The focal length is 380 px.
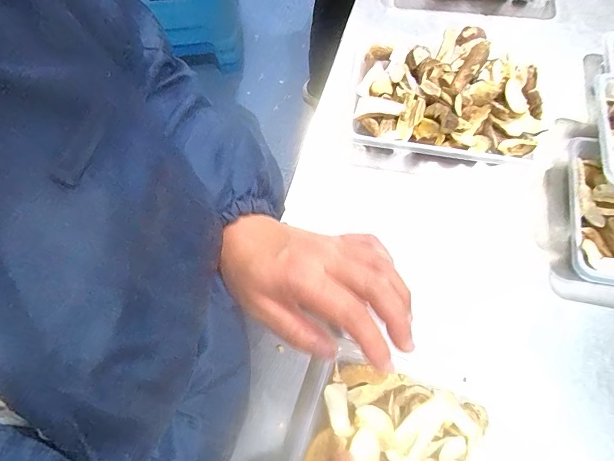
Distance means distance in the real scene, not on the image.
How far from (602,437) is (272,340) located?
28.4 cm

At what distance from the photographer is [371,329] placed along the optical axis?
0.794 feet

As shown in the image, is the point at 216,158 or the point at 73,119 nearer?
the point at 73,119

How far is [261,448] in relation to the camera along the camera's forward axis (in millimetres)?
313

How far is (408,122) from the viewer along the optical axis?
39.9 cm

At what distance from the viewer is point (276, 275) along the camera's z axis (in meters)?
0.263

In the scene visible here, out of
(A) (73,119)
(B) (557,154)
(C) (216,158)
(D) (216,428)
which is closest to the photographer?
(A) (73,119)

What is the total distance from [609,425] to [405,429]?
0.576 feet

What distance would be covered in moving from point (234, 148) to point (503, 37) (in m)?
0.420

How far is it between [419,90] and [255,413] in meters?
0.344

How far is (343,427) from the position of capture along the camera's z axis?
0.291 meters

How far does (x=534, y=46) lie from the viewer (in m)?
0.506

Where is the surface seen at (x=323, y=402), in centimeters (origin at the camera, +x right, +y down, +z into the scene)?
(1.3, 13.5, 30.0)

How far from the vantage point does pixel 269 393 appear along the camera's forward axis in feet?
1.080

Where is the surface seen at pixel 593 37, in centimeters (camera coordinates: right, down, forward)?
(35.7, -23.9, 47.8)

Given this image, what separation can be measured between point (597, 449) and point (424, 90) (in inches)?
13.82

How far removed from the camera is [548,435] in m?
0.332

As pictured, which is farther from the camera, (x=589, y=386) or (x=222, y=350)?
(x=589, y=386)

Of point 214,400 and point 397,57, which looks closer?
point 214,400

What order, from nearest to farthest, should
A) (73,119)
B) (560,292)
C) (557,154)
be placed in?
(73,119), (560,292), (557,154)

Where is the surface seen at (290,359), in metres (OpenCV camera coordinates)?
(-0.014, 0.112, 0.335)

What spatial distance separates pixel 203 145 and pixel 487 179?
0.289m

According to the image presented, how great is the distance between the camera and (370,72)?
0.417 meters
